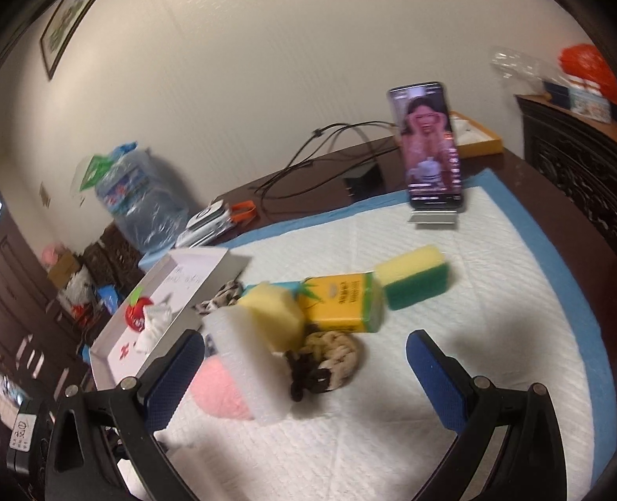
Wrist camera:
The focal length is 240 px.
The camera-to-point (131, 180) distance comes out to 65.8cm.
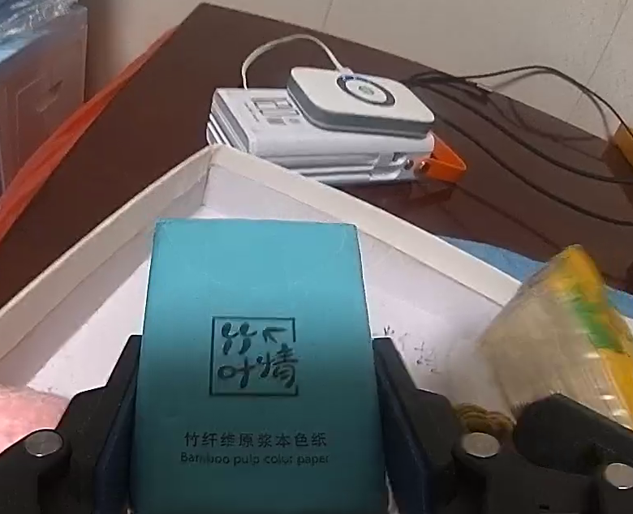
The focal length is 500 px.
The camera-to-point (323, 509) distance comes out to 8.5cm.
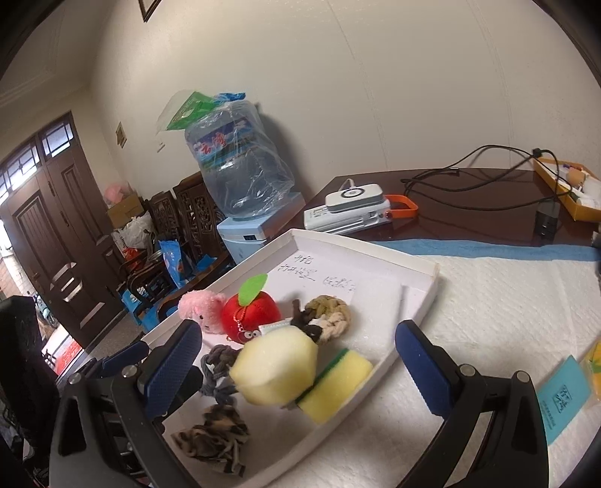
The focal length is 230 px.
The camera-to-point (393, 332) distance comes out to 18.7cm.
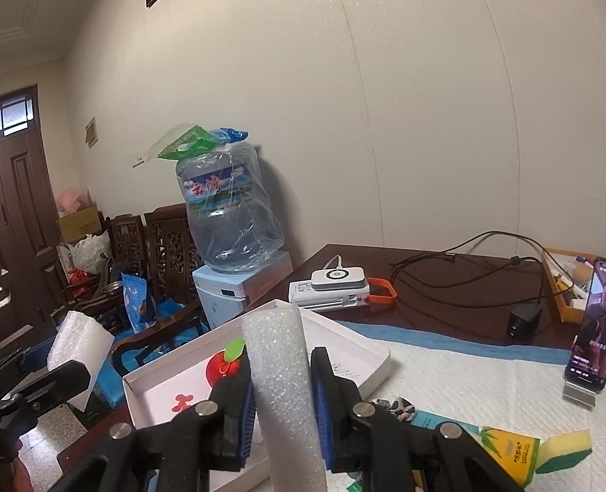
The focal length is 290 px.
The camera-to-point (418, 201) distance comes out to 72.9cm.
